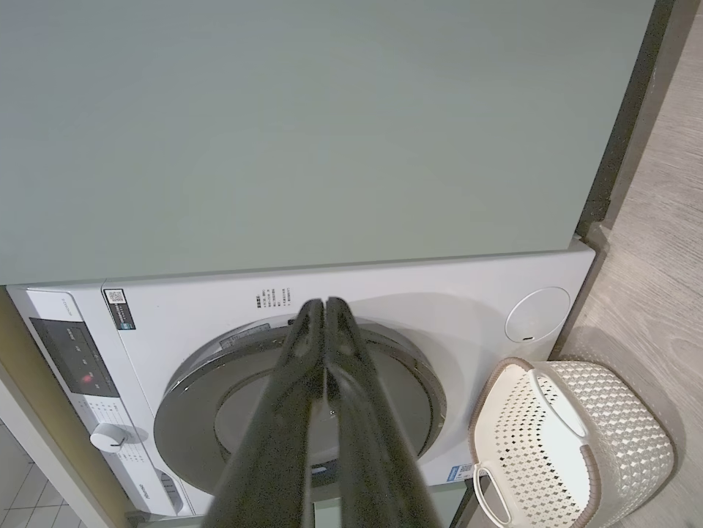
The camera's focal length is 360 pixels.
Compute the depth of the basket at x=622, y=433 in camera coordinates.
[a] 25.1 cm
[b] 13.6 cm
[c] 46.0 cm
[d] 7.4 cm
c

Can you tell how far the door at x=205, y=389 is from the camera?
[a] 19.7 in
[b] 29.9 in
a

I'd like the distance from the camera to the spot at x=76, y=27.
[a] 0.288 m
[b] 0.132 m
a

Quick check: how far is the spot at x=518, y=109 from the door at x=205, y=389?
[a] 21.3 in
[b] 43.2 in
a

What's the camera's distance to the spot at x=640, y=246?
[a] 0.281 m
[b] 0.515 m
b

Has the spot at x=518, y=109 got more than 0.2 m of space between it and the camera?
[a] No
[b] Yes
b

